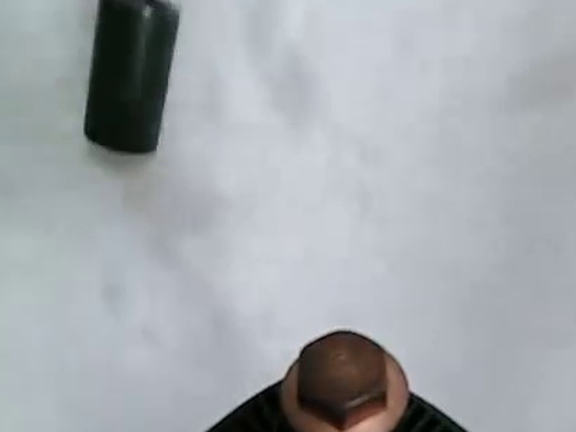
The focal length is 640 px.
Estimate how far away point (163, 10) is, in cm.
14.3
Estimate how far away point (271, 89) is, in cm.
16.8
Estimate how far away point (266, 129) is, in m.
0.173
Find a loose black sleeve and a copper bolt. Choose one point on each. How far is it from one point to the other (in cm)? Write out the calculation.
Loose black sleeve: pixel (133, 68), depth ≈ 14.9 cm
Copper bolt: pixel (348, 414), depth ≈ 10.7 cm
Gap across the image ≈ 9.0 cm
Depth gap = 14.9 - 10.7 = 4.2 cm
Distance = sqrt(gap across the image^2 + depth gap^2) = sqrt(9.0^2 + 4.2^2) = 9.9 cm
